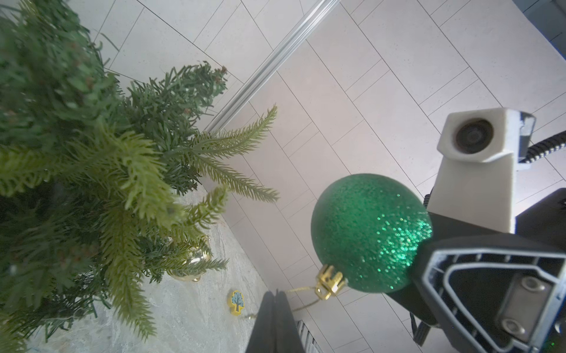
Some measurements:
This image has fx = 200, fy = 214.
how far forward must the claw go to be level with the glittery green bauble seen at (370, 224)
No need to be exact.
1 cm

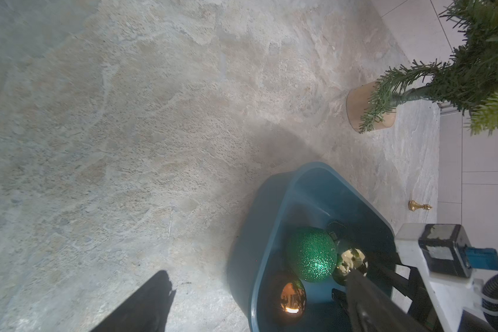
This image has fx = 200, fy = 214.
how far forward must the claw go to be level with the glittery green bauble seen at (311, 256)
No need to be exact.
8 cm

